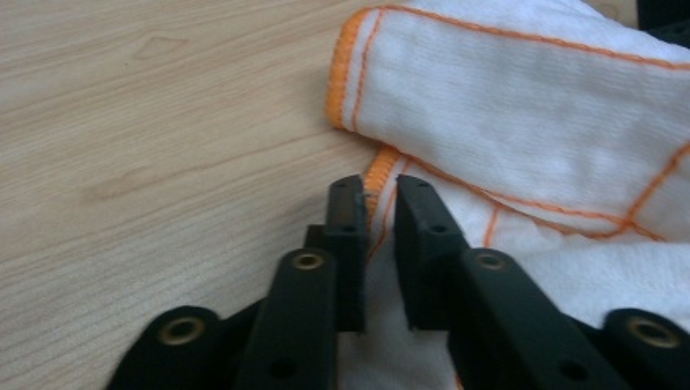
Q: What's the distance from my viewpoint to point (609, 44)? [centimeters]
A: 8.2 centimeters
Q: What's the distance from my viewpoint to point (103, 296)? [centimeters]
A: 9.8 centimeters
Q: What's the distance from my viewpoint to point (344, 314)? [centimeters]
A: 7.7 centimeters
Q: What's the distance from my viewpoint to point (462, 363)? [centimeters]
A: 6.6 centimeters
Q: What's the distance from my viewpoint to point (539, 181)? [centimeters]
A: 9.6 centimeters
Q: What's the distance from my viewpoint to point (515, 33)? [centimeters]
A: 8.8 centimeters
